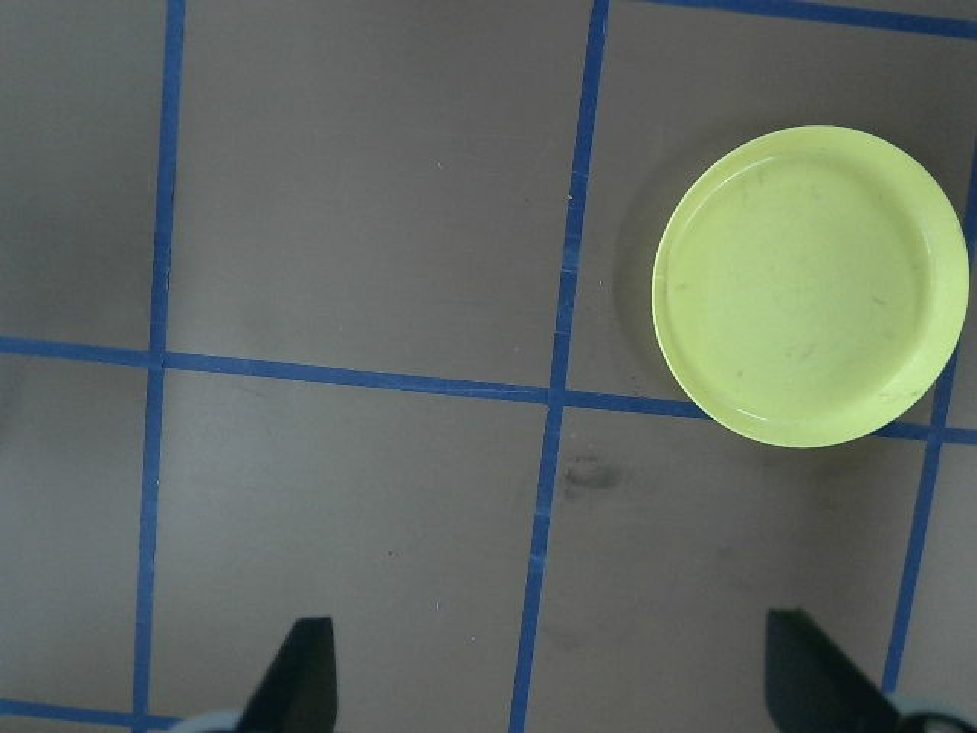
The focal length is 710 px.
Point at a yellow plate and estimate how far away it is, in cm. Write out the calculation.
Pixel: (808, 284)
Edges: (705, 413), (916, 160)
Apparent size = √((916 - 705)² + (413 - 160)²) = 329 px
True size ≈ 18.6 cm
Depth = focal length · true size / apparent size = 710 · 18.6 / 329 = 40.1 cm
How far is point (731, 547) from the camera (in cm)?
44.4
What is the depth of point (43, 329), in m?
0.42
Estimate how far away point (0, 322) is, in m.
0.42
